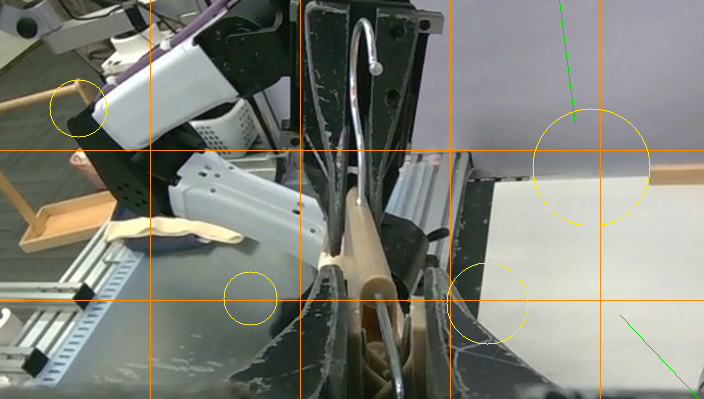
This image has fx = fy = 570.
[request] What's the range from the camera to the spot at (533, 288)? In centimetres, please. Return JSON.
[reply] {"estimate_cm": 63.7}
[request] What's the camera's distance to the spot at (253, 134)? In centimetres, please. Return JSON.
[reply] {"estimate_cm": 91.5}
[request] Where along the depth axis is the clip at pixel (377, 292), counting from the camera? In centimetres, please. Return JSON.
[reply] {"estimate_cm": 13.2}
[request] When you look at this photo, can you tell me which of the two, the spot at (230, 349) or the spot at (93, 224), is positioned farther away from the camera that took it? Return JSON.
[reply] {"estimate": "spot at (93, 224)"}
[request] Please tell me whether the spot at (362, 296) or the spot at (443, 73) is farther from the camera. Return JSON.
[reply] {"estimate": "spot at (443, 73)"}
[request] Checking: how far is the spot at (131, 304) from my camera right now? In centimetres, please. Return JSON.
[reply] {"estimate_cm": 80.9}
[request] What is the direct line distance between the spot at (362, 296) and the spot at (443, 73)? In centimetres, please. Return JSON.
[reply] {"estimate_cm": 68.5}
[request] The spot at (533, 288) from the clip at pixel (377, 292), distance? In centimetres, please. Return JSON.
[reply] {"estimate_cm": 55.1}
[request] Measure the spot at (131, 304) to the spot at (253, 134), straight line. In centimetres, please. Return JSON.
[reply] {"estimate_cm": 30.6}
